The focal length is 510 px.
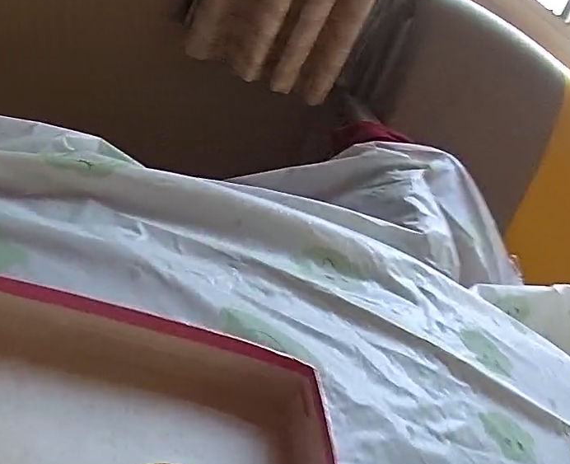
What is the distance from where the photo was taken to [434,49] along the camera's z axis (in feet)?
3.160

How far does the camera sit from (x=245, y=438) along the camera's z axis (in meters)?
0.223

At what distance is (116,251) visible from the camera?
29.0 centimetres

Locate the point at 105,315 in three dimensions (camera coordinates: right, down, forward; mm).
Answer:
(-79, 36, 213)

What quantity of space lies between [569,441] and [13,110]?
1.332 meters

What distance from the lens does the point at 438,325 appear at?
0.411m

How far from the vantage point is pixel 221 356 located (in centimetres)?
23.3

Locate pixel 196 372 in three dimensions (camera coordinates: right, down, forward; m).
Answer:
(-0.041, 0.066, 0.230)

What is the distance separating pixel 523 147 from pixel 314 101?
47.0 cm

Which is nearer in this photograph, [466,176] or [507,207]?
[466,176]

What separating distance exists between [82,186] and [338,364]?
20.4 centimetres

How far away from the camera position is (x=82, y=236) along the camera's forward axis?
11.23 inches

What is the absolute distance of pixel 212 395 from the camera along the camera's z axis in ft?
0.762

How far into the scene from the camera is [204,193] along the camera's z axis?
369 mm

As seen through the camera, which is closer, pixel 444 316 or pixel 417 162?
pixel 444 316

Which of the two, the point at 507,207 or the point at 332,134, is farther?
the point at 507,207

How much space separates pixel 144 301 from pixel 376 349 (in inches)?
6.45
